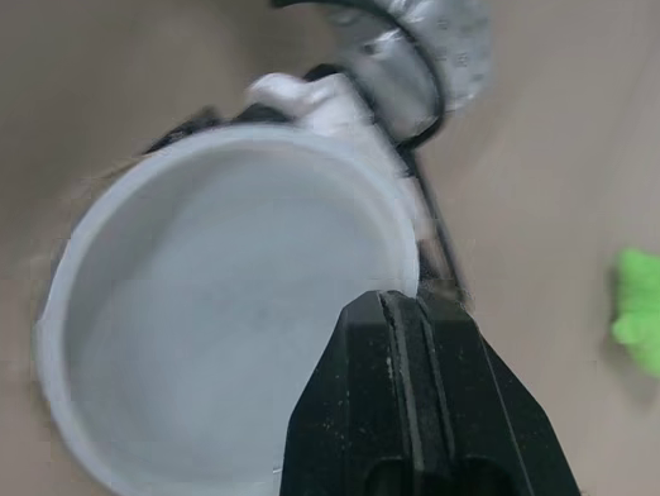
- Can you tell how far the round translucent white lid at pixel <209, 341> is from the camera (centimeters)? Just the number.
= 11.2
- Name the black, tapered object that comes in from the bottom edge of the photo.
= A gripper
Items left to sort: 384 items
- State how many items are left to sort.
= There are 384 items left to sort.
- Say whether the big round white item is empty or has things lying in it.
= It is empty.
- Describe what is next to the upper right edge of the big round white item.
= A blurry whitish item and a black cord-like loop are next to it.
